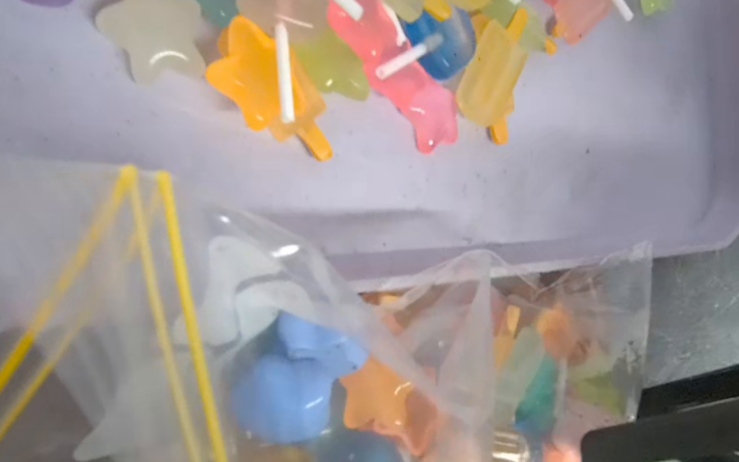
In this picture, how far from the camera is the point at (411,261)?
From where the picture was taken, the point at (411,261) is about 0.171 meters away.
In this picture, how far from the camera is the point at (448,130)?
From where the picture was taken, the point at (448,130) is about 0.182 meters away.
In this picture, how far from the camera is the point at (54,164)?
From where the picture was taken, the point at (54,164) is about 0.132 meters away.
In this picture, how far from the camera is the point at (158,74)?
From where the picture was taken, the point at (158,74) is about 0.145 meters away.
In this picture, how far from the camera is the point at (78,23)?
From where the picture was taken, the point at (78,23) is about 0.139 meters away.
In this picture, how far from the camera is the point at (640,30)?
From where the picture was taken, the point at (640,30) is about 0.239 meters away.
